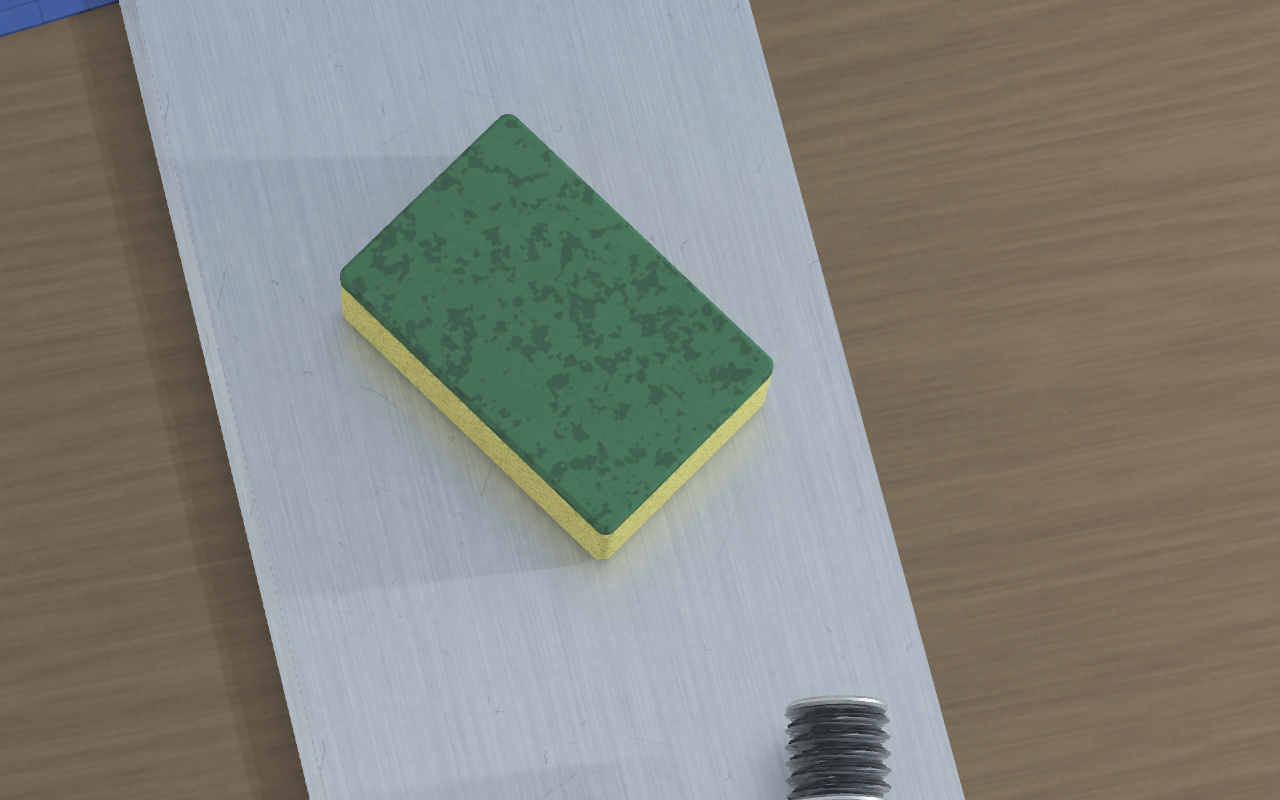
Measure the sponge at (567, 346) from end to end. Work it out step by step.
True size ≈ 9.7 cm
Edge pixels: (414, 199), (696, 470)
Apparent size = √((696 − 414)² + (470 − 199)²) = 391 px
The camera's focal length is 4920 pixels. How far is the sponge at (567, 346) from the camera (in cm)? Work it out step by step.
Distance = focal length × true size / apparent size = 4920 × 9.7 / 391 = 122.1 cm
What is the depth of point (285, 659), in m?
1.463
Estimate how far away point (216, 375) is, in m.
1.483
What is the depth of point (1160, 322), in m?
1.508
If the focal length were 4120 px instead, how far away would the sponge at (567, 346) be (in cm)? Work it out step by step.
Distance = focal length × true size / apparent size = 4120 × 9.7 / 391 = 102.2 cm
